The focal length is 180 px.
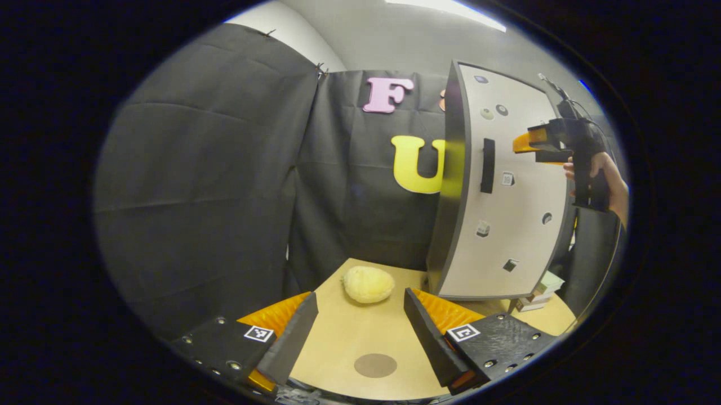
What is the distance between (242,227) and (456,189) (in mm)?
814

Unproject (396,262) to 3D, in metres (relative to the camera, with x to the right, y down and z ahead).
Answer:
(0.205, 0.345, 0.914)

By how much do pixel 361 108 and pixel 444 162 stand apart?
23.47 inches

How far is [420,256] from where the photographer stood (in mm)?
874

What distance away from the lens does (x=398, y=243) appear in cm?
88.8

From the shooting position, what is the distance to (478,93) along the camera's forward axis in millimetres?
316

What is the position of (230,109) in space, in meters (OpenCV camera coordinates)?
(-0.522, -0.449, 0.489)

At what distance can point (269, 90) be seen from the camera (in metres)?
0.625

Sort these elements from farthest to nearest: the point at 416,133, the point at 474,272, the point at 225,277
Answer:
the point at 416,133 > the point at 225,277 > the point at 474,272

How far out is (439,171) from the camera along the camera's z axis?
0.798 meters

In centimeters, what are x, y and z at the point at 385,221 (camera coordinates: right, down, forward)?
(13.0, 8.9, 88.8)

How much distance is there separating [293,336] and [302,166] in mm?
961

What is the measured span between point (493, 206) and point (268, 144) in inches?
35.46

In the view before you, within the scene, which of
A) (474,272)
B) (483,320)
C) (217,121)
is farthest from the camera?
(217,121)

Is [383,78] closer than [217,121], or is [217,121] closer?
[217,121]

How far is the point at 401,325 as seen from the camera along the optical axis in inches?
17.83

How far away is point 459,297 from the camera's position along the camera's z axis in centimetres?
42.3

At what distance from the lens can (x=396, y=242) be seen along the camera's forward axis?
89.0 cm

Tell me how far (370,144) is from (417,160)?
260 mm

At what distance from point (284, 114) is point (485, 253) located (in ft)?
3.483

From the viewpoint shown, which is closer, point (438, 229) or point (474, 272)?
point (474, 272)

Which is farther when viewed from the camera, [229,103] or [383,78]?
[383,78]

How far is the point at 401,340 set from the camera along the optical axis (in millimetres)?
383
